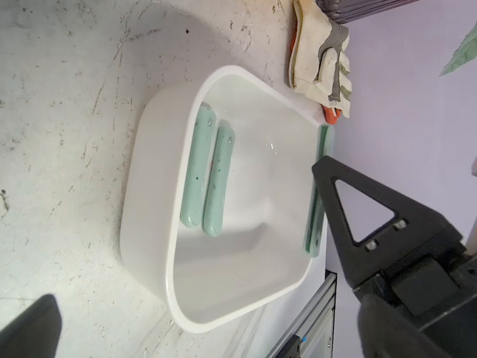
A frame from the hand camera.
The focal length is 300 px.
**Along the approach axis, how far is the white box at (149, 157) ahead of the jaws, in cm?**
Approx. 10.5 centimeters

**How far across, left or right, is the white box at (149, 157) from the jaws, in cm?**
Left 4.1 centimeters

